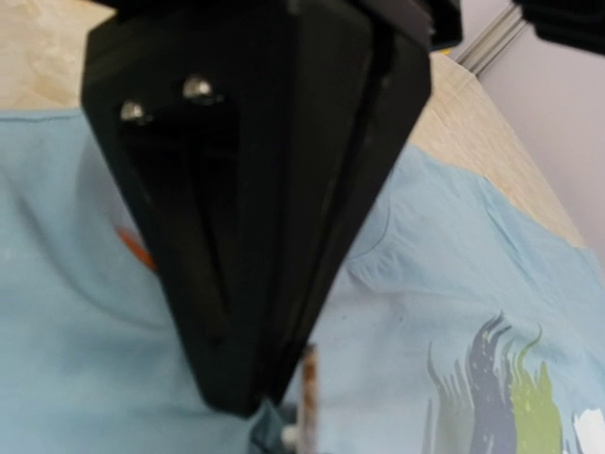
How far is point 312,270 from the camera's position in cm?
8.9

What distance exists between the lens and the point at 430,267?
0.871ft

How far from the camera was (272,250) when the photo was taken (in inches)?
3.10

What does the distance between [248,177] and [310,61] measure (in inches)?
0.81

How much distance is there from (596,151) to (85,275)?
624mm

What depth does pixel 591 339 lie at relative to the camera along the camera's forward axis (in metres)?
0.350

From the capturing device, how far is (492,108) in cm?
63.9

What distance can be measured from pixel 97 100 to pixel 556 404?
285mm

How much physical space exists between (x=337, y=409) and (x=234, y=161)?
0.102m

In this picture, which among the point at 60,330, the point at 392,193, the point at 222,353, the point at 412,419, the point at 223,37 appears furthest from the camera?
the point at 392,193

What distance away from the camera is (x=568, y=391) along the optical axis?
275 mm

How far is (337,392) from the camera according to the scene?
17.1cm

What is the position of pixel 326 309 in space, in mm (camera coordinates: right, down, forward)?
(12, 34, 195)

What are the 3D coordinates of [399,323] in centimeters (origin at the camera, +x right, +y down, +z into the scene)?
(4.7, 4.5, 21.8)

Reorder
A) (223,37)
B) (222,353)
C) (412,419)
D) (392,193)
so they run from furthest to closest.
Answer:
(392,193) → (412,419) → (222,353) → (223,37)

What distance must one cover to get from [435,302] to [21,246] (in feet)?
0.637

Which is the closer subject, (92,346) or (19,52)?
(92,346)

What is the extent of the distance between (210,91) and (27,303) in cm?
9.3

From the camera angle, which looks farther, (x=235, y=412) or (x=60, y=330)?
(x=60, y=330)

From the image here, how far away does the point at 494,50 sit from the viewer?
720 mm

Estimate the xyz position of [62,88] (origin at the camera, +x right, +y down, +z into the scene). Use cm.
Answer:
(-10.1, -5.9, 19.0)

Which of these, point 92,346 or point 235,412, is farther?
point 92,346

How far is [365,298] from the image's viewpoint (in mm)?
215
